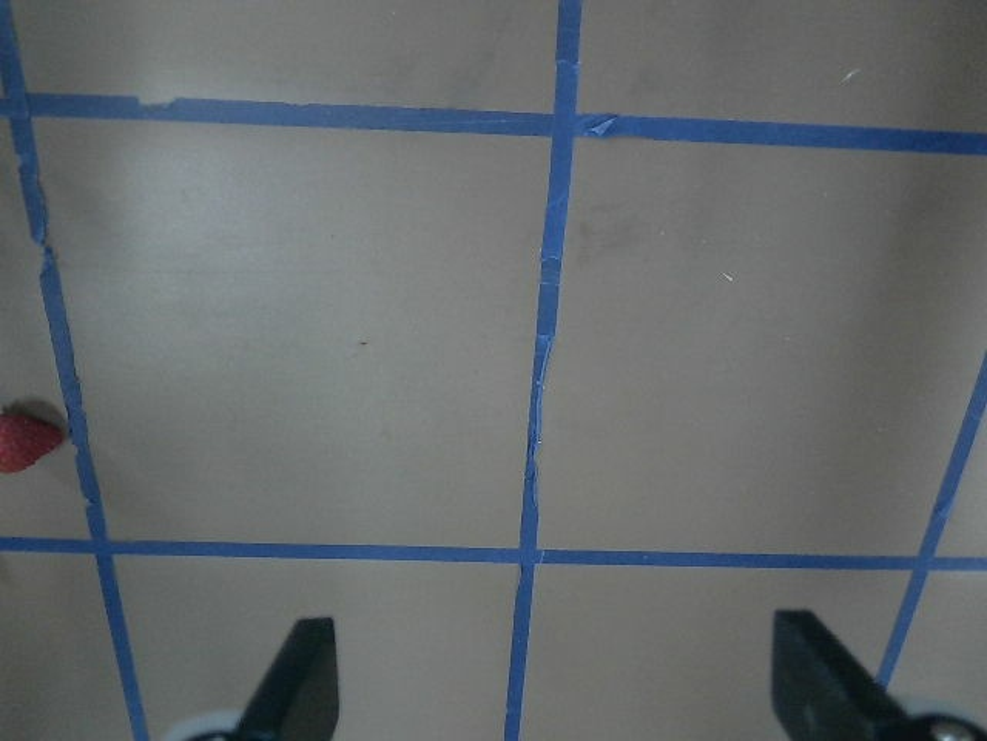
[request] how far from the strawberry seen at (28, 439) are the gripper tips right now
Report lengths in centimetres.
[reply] approximately 31.4cm
